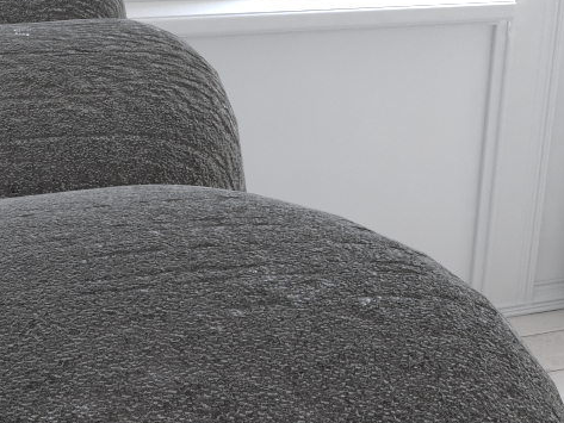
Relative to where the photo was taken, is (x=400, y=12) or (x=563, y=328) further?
(x=563, y=328)

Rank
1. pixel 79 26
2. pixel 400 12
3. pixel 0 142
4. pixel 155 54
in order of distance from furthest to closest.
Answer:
1. pixel 400 12
2. pixel 79 26
3. pixel 155 54
4. pixel 0 142

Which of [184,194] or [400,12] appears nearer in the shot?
[184,194]

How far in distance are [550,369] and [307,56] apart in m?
0.92

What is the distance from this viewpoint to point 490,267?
265 centimetres

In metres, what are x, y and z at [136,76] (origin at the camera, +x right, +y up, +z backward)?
(-0.04, 0.04, -0.28)

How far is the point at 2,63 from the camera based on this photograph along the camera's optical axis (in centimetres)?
28

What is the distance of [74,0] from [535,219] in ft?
7.68

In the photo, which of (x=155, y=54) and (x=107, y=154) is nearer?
(x=107, y=154)

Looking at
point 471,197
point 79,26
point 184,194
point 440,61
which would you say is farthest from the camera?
point 471,197

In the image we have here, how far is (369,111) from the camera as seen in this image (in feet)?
7.91

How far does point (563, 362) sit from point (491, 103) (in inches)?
25.2

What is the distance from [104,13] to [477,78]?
6.99ft

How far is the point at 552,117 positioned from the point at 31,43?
2.37 metres

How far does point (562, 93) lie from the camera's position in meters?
2.56

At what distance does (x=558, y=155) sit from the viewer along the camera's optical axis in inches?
103

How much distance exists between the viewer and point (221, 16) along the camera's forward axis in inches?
84.0

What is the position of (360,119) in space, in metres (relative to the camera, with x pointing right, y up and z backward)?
(0.18, 0.21, -2.41)

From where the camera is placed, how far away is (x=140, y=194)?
8.0 inches

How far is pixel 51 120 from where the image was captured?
254 mm

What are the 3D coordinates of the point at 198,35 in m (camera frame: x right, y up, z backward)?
(-0.17, 0.35, -2.14)

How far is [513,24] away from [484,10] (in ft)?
0.47

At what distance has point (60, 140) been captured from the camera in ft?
0.82
